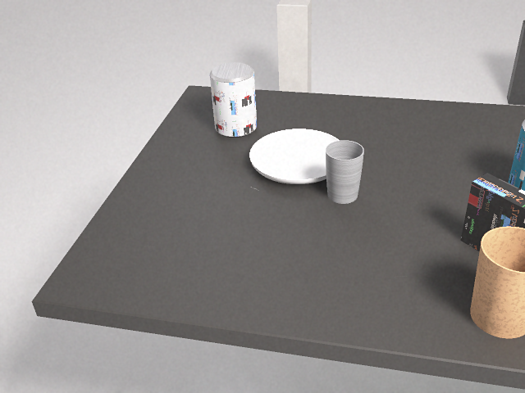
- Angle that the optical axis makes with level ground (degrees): 36
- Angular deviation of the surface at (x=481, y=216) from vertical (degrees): 0
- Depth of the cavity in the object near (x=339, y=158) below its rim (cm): 7.0
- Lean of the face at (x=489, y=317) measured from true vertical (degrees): 3
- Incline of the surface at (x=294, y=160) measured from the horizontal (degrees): 0
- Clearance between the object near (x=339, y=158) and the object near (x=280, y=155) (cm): 0.9
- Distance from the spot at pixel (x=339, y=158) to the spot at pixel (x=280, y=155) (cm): 12.7
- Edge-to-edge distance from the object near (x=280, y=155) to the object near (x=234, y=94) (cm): 4.6
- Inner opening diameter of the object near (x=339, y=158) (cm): 5.1
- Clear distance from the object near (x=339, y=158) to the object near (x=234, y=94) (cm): 20.5
